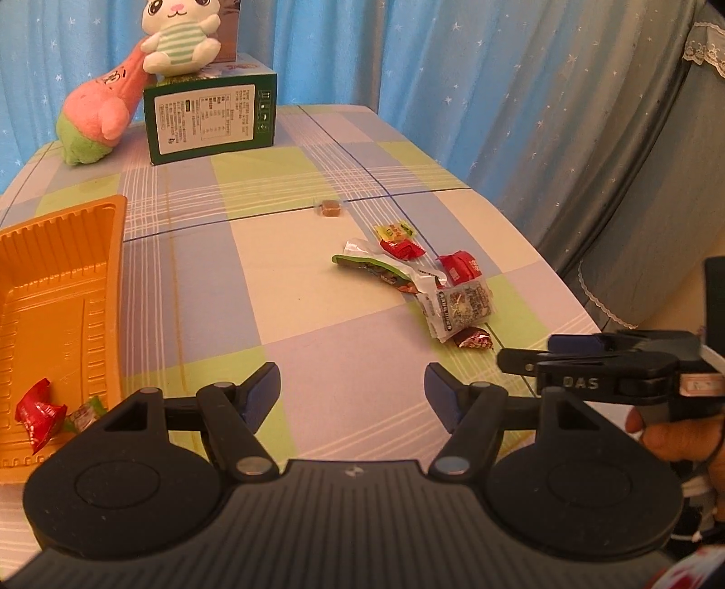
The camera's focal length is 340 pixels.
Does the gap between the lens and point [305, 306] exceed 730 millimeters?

No

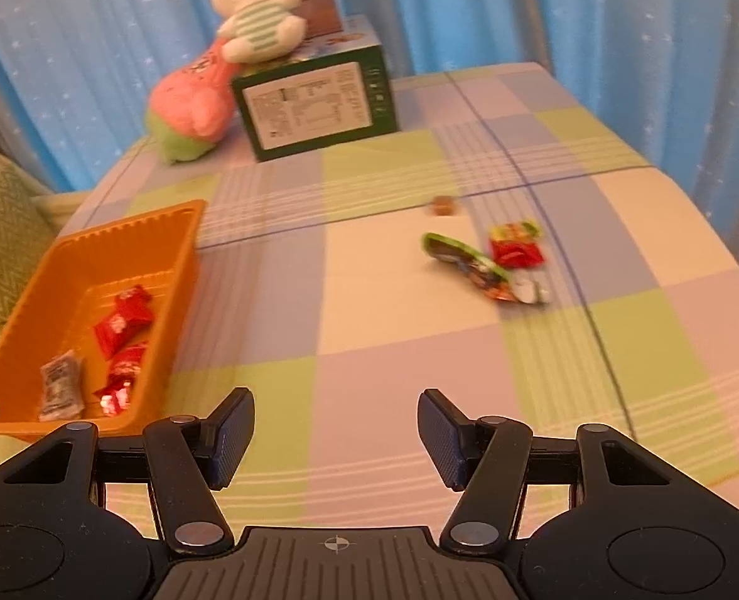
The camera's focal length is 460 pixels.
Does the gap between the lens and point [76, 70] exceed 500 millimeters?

Yes

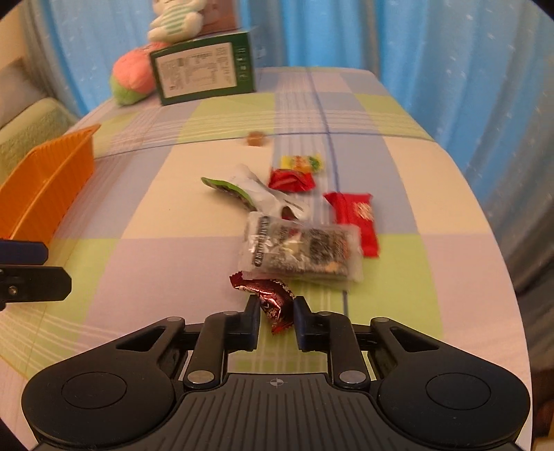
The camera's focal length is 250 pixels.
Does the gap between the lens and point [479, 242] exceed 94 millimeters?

Yes

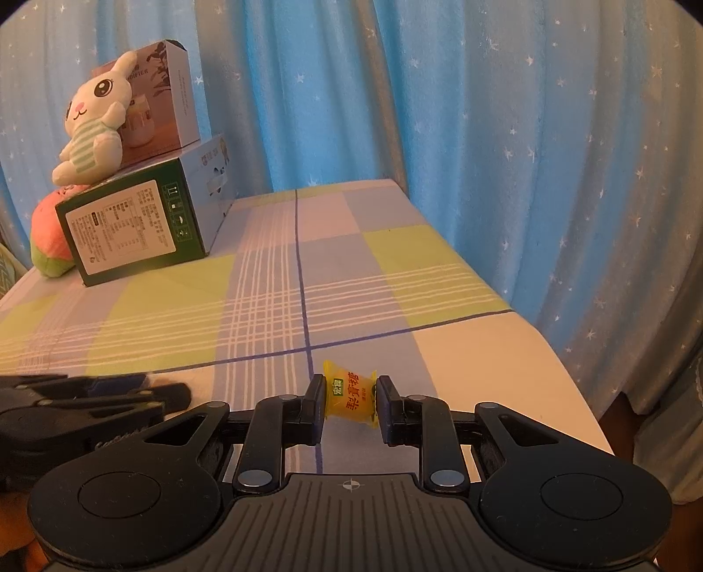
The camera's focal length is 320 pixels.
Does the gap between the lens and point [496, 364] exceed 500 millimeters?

No

